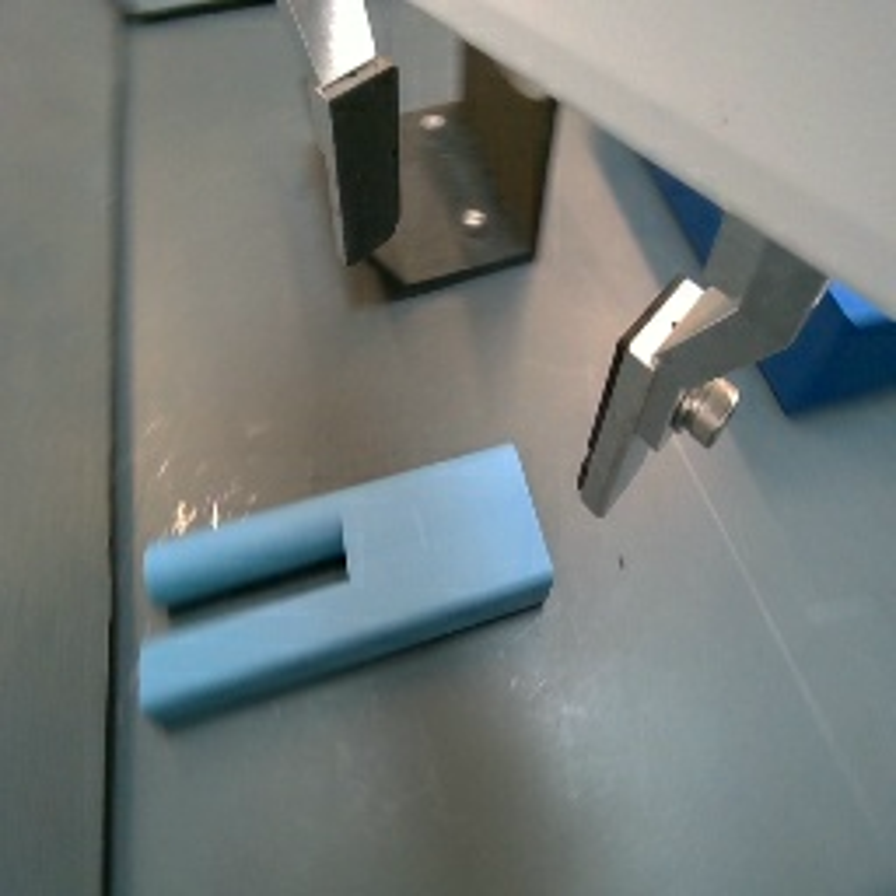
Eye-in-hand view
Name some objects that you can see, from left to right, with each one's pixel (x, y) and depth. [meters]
- blue plastic part: [453, 547], 0.210 m
- black metal bracket: [474, 169], 0.333 m
- blue plastic part: [848, 348], 0.236 m

